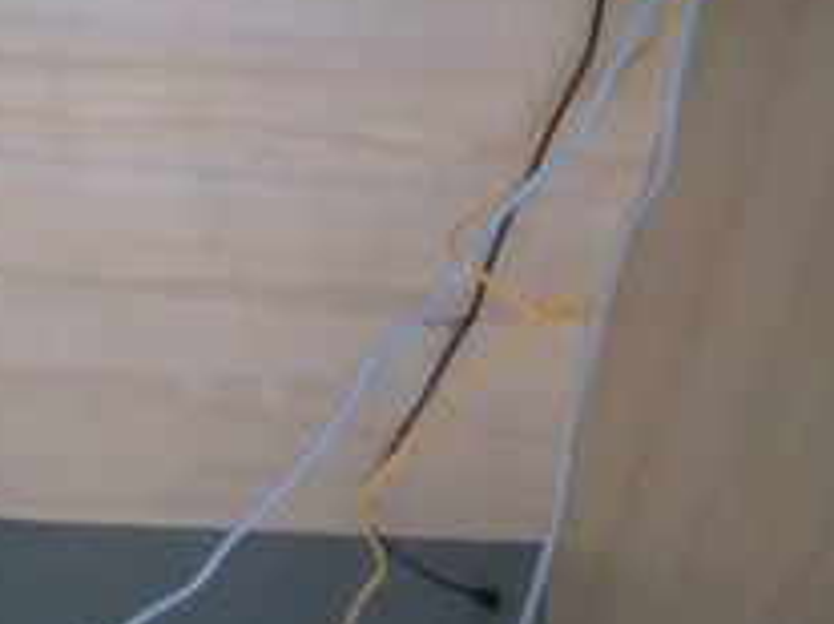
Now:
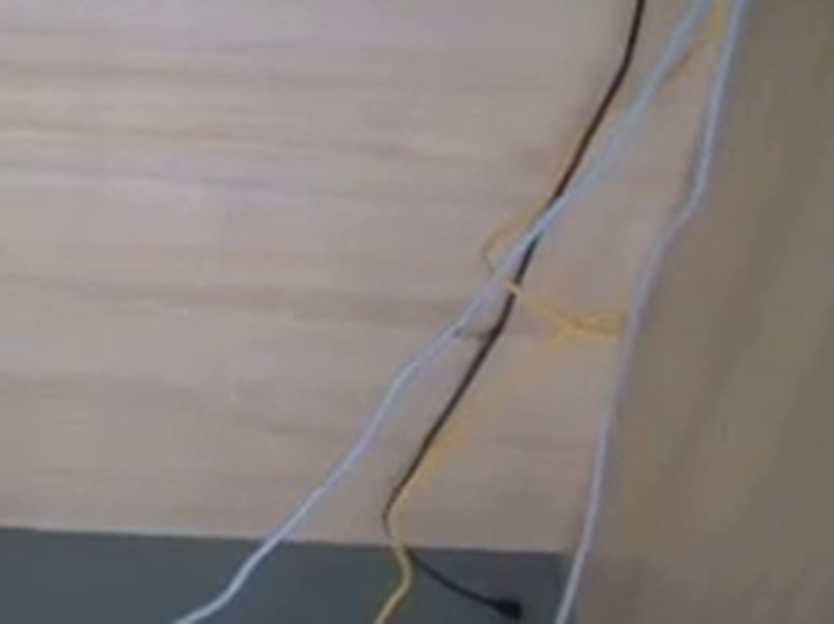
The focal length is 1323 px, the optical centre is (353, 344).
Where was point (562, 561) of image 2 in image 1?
[532, 549]
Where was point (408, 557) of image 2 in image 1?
[384, 546]
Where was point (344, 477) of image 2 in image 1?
[313, 465]
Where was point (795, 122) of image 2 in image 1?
[749, 106]
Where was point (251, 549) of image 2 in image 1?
[222, 537]
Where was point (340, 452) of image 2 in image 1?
[316, 442]
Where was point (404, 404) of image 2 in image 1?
[378, 393]
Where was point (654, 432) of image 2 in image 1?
[622, 418]
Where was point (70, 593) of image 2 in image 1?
[49, 583]
